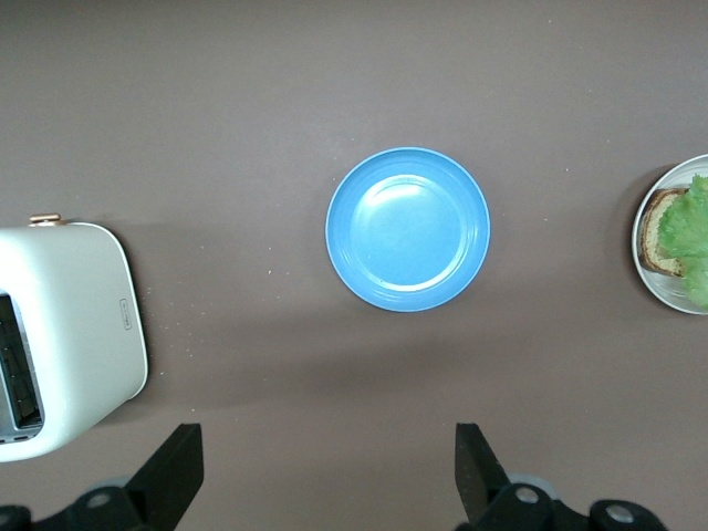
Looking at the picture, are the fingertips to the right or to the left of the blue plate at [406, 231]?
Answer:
left
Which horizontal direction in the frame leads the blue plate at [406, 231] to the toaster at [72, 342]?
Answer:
left
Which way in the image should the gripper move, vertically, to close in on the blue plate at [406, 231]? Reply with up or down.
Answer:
up
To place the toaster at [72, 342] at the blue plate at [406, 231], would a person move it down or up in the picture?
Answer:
up
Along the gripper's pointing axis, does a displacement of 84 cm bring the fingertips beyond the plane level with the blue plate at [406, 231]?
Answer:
Yes
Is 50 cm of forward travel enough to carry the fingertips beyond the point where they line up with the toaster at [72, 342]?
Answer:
Yes
